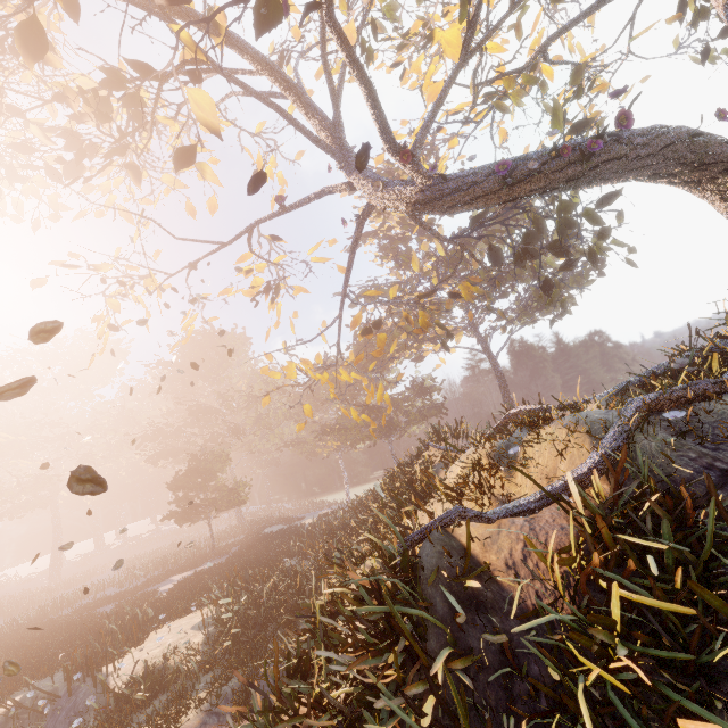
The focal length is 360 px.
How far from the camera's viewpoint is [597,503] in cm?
489

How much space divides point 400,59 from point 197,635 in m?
21.1

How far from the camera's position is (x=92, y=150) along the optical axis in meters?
14.0

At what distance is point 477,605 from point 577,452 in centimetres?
361

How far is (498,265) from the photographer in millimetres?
14336

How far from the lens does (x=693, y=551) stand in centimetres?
420

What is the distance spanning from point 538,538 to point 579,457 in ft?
7.97

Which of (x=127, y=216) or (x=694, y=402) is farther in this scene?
(x=127, y=216)

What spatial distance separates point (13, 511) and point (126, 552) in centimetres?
1938

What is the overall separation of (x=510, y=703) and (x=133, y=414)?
214 ft

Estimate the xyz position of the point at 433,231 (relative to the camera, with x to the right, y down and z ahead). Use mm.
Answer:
(2518, -4770, 13102)

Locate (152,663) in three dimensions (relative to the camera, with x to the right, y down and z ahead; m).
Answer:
(-7.09, 10.07, 12.23)

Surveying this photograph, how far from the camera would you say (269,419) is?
45938 mm

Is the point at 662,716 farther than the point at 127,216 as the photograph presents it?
No

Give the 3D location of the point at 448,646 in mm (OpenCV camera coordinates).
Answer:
(881, 2938, 3783)

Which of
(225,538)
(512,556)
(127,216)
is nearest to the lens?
(512,556)

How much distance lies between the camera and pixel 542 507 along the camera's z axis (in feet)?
17.1

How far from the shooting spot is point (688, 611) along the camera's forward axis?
3.03 meters

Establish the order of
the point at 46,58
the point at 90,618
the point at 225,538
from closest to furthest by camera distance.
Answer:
the point at 46,58 < the point at 90,618 < the point at 225,538

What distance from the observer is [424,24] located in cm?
1527

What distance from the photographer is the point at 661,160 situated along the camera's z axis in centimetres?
778

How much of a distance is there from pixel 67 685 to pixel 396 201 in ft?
59.9

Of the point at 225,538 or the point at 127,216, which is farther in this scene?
the point at 225,538
